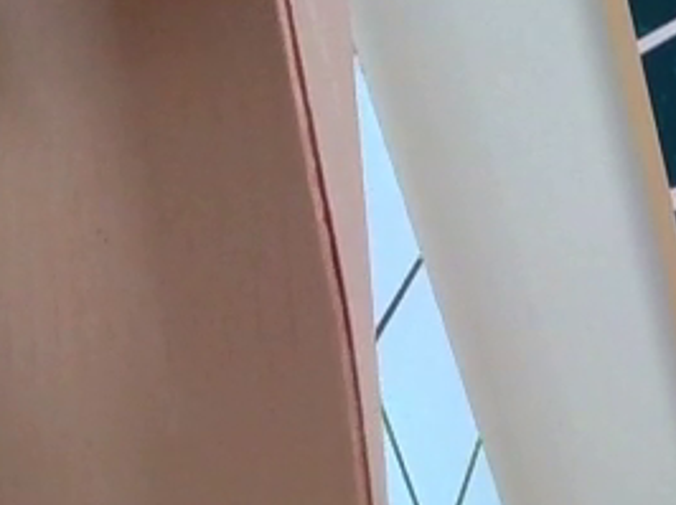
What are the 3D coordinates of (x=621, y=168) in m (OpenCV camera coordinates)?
(0.130, -0.038, 0.459)

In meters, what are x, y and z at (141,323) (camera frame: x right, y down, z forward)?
(-0.024, 0.009, 0.124)

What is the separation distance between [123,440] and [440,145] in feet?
1.201

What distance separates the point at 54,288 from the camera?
0.416 feet

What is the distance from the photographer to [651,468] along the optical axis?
510 millimetres

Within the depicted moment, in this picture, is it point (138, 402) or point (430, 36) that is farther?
point (430, 36)

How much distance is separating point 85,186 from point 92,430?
0.100ft

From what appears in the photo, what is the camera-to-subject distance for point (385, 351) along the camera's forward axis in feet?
1.313

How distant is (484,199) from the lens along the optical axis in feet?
1.579

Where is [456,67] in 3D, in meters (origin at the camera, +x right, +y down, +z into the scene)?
(0.054, -0.084, 0.463)

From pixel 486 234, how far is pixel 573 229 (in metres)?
0.041

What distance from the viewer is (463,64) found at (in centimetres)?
46.1

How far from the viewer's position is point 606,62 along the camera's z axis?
444 mm

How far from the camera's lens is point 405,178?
18.40 inches

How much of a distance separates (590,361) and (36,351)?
408mm

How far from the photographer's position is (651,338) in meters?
0.484

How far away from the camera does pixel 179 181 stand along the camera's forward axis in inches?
4.87

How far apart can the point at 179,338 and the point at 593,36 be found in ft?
1.185

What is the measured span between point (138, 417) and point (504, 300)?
0.389 m
